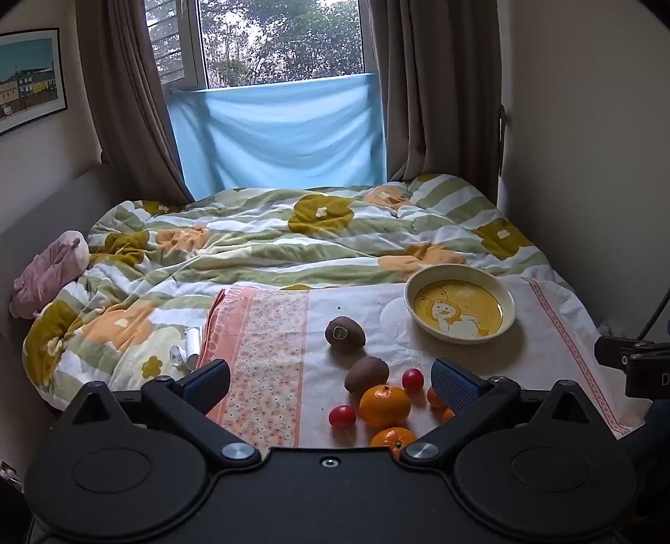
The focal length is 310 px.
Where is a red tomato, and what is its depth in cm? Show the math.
Position in the image: (343, 416)
Edge pixels: (328, 419), (355, 413)
Span in the image = sqrt((355 - 328)^2 + (419 - 413)^2) = 28 px
Actual span: about 3.3 cm
Distance from the camera = focal length * actual span / span in the image = 310 * 3.3 / 28 = 36.5 cm
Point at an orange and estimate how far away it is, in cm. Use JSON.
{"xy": [385, 406], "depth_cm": 34.4}
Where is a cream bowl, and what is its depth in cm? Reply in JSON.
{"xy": [438, 273], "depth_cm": 57.1}
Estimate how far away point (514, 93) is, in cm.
106.5
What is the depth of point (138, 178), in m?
1.411
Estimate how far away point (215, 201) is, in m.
1.462
